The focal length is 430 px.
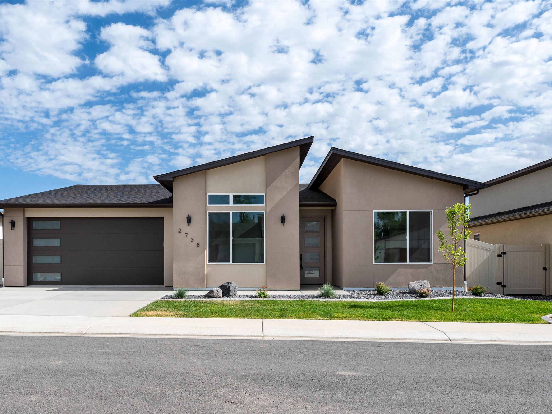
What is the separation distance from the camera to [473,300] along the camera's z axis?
39.9ft

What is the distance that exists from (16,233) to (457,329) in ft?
47.3

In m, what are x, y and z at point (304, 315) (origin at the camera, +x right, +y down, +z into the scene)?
(0.63, 2.43, 9.62)

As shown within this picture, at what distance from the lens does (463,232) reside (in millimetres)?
11103

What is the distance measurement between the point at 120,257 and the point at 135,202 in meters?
2.15

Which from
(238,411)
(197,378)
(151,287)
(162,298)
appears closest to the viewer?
(238,411)

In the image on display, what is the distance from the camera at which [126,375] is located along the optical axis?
17.9 ft

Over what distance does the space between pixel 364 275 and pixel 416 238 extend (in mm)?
2045

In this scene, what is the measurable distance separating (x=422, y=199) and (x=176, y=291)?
8.27 m

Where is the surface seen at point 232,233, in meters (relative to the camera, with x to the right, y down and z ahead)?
(-1.43, 0.86, 13.87)

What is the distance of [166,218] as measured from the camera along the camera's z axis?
1531 cm

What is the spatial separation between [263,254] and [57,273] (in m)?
7.77

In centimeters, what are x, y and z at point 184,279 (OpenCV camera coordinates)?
(-294, 235, 1368)

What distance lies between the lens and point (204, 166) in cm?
1353

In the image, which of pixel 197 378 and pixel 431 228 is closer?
pixel 197 378

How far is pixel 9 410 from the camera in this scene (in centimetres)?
428

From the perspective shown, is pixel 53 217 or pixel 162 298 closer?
pixel 162 298

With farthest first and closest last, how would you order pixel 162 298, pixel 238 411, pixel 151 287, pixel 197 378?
1. pixel 151 287
2. pixel 162 298
3. pixel 197 378
4. pixel 238 411

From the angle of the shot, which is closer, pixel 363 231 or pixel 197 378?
pixel 197 378

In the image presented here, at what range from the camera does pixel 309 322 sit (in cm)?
897

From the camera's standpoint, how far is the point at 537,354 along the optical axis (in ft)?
23.1

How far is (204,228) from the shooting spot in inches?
542

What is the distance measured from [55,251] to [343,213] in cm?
1043
